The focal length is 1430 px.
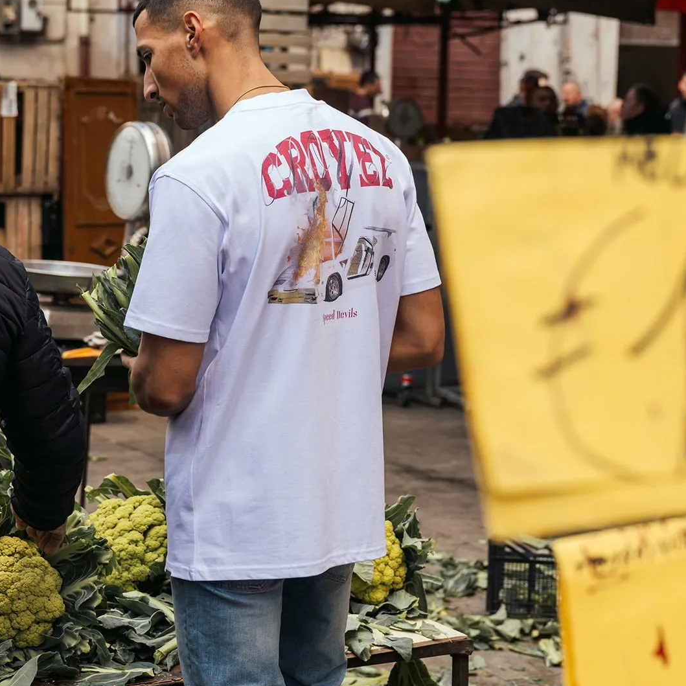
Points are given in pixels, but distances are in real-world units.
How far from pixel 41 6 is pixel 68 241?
692cm

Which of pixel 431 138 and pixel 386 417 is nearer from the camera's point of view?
pixel 386 417

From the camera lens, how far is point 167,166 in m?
2.35

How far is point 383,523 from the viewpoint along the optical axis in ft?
8.51

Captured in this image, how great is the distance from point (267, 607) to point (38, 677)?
814mm

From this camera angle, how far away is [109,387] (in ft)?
16.2

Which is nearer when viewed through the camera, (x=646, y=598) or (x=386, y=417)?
(x=646, y=598)

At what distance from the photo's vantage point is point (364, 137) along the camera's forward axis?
255 cm

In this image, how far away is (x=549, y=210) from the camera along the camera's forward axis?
60.5 inches

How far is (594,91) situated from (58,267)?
1420 cm

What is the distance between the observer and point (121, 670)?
10.1 feet

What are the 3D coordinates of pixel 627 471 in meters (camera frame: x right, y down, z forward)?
(0.31, 0.14, 1.54)

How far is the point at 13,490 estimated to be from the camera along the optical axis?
2987mm

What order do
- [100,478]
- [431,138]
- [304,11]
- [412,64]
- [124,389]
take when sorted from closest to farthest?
[124,389], [100,478], [304,11], [431,138], [412,64]

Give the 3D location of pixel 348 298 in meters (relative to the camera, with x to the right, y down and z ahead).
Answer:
(0.01, -0.08, 2.48)

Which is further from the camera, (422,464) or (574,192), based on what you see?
(422,464)

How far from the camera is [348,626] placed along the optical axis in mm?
3285

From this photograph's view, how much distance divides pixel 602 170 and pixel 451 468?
21.1 feet

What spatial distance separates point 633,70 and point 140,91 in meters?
11.7

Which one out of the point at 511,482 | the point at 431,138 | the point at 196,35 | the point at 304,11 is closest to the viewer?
the point at 511,482

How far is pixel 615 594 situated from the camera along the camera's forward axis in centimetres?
164

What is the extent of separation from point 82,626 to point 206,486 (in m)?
0.95

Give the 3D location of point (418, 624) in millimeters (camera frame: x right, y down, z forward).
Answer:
(181, 672, 3406)
